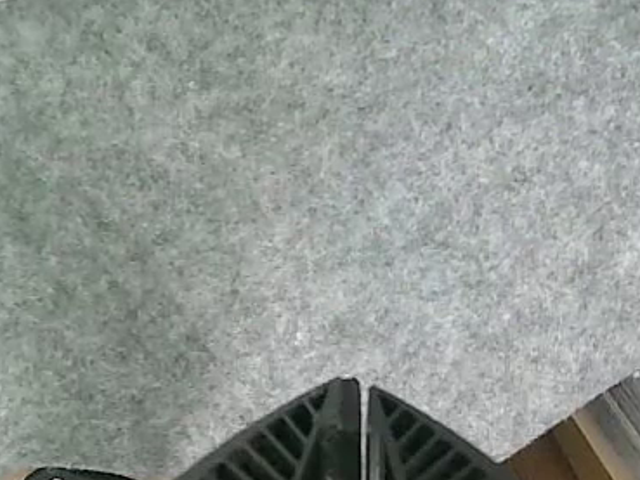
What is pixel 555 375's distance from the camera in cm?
25.4

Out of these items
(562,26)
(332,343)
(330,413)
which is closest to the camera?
(330,413)

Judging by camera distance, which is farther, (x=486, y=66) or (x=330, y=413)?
(x=486, y=66)

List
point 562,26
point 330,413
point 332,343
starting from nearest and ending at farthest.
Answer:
point 330,413 → point 562,26 → point 332,343

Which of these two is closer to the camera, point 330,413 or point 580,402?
point 330,413

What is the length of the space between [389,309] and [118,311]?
83 millimetres

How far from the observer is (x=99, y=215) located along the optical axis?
0.791ft

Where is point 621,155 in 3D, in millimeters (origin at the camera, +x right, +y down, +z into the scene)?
(93, -27, 235)

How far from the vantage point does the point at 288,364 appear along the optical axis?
0.827 ft

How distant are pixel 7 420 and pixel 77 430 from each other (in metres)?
0.02

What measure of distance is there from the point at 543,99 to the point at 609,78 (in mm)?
21

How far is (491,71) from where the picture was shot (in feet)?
0.75

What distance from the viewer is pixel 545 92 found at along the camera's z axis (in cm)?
23.0

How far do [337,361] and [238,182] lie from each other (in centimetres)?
6.5

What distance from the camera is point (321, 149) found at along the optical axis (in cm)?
23.5

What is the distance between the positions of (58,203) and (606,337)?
0.18 m

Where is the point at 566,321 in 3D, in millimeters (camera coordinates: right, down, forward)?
(81, 27, 249)

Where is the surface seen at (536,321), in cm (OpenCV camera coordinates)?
(7.1, 2.7, 24.9)

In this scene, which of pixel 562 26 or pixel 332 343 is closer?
pixel 562 26

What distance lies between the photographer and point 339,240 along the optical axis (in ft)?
0.79

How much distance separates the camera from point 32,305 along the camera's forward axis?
0.815 ft

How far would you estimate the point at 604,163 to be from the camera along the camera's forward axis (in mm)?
236

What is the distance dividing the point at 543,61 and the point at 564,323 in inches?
3.32
